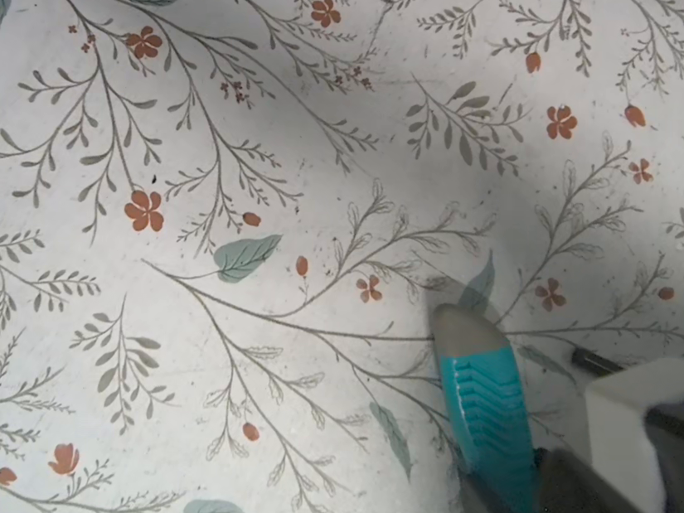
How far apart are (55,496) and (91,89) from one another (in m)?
0.168

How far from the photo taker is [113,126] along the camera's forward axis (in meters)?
0.246

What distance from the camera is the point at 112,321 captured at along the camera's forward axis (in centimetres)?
24.6

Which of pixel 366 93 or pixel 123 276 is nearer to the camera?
pixel 123 276

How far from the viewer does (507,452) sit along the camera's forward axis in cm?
26.3

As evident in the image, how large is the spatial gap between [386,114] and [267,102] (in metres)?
0.059

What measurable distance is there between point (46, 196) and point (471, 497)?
0.221 meters

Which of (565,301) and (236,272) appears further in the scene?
(565,301)

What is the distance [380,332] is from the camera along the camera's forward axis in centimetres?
27.2

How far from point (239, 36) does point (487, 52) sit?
0.126 metres

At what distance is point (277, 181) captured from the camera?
10.33 inches

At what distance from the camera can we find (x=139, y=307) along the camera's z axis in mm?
249

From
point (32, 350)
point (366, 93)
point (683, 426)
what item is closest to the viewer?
point (683, 426)

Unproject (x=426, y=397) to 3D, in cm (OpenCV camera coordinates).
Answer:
(3.6, 5.8, 27.6)

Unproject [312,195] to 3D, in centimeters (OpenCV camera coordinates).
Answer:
(-1.5, -2.8, 26.6)

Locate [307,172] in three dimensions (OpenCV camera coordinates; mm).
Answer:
(-18, -38, 266)

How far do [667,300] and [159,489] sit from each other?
25.1cm

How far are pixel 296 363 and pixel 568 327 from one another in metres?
0.130

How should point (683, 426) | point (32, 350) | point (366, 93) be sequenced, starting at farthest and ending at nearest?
point (366, 93) → point (32, 350) → point (683, 426)

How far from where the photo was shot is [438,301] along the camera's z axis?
0.278m

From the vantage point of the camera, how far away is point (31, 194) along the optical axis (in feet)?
0.781

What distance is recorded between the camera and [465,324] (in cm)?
26.3

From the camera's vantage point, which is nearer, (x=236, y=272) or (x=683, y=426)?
(x=683, y=426)
